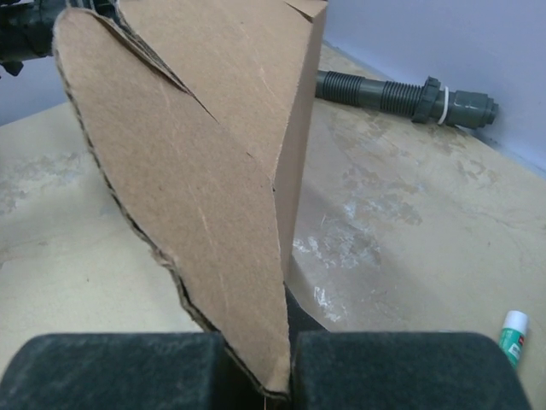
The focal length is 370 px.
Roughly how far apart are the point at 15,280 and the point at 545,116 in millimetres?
719

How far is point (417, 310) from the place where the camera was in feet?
1.272

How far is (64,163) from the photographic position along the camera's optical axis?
0.603 m

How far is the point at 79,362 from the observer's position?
0.105 feet

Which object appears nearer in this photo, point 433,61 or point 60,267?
point 60,267

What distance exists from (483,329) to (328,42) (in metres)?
0.661

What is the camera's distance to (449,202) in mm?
477

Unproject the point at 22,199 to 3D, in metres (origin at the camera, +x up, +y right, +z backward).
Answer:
(0.008, -0.379, -0.557)

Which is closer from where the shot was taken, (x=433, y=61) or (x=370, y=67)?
(x=433, y=61)

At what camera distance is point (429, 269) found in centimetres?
41.8

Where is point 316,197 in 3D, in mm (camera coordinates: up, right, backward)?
(10, 59, -504)

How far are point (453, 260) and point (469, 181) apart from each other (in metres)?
0.136

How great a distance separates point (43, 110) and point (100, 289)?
47.9cm

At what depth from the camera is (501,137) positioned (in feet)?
1.803

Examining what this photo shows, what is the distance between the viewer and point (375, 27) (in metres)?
0.684

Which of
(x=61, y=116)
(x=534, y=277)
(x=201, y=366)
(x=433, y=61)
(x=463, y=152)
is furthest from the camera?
(x=61, y=116)

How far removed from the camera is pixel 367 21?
2.287 ft
